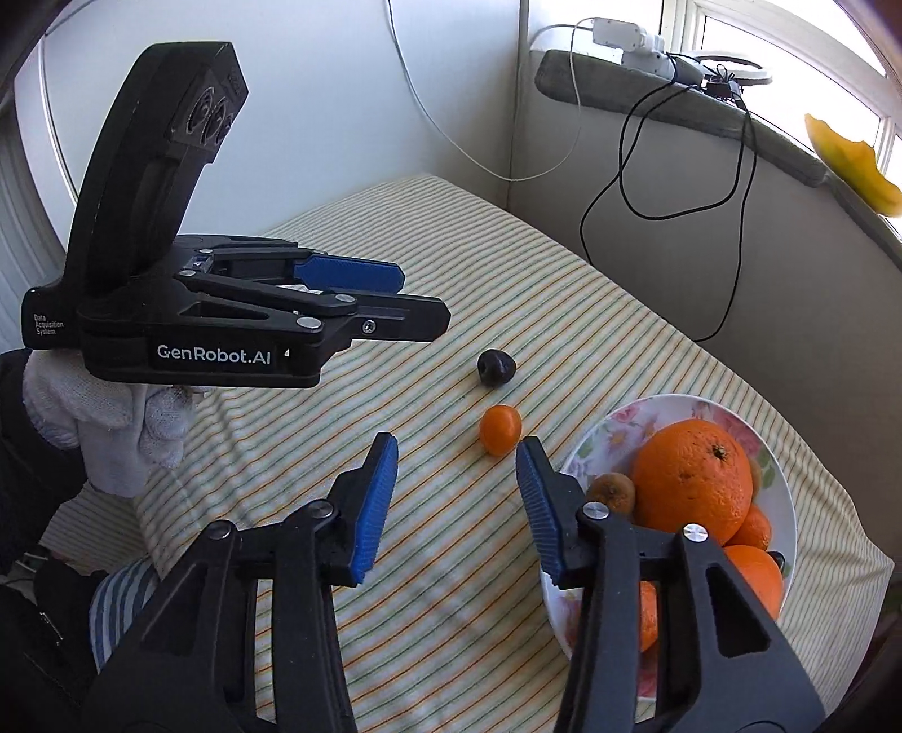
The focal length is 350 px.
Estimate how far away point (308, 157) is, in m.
0.34
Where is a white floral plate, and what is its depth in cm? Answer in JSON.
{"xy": [609, 446], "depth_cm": 17.1}
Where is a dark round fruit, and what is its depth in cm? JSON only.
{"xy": [496, 367], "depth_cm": 21.6}
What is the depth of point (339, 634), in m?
0.13
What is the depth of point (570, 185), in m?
0.47
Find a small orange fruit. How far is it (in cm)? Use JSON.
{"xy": [499, 426], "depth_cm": 18.6}
